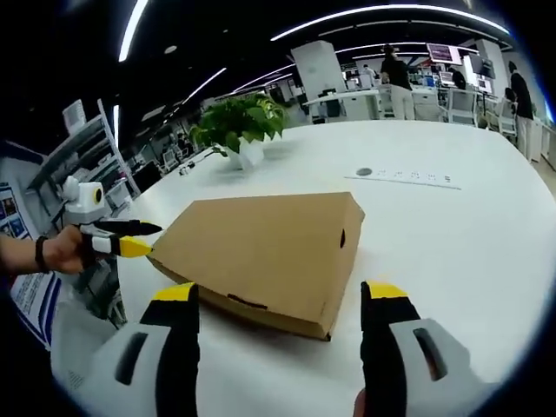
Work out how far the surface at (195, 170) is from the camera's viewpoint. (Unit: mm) 1051
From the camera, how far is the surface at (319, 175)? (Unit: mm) 460
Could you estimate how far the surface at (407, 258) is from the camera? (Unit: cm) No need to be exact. 19
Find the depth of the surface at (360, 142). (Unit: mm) 557
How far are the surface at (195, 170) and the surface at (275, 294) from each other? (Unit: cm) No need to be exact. 110
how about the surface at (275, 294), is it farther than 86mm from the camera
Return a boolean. True
